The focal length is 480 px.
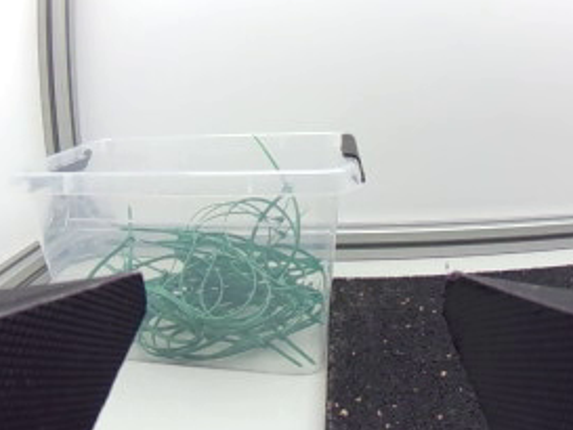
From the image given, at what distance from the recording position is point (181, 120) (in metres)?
0.621

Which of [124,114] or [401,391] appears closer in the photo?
[401,391]

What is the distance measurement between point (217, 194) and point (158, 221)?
5.5 centimetres

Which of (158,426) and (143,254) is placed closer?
(158,426)

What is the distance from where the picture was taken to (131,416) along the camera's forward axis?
32.8 centimetres

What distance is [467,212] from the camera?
625 millimetres

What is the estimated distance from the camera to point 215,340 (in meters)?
0.380

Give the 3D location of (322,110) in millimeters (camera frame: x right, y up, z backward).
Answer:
(46, 134, -600)

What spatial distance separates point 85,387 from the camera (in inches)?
3.17

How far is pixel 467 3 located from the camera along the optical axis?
1.770 feet

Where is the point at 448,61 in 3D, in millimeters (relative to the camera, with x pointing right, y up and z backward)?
(210, 194, -566)

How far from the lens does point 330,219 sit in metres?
0.321

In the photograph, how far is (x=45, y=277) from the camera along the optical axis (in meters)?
0.522

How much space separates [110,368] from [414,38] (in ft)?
1.874

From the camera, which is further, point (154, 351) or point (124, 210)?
point (154, 351)

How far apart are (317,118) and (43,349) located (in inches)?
22.14

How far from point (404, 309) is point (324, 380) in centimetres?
12.2
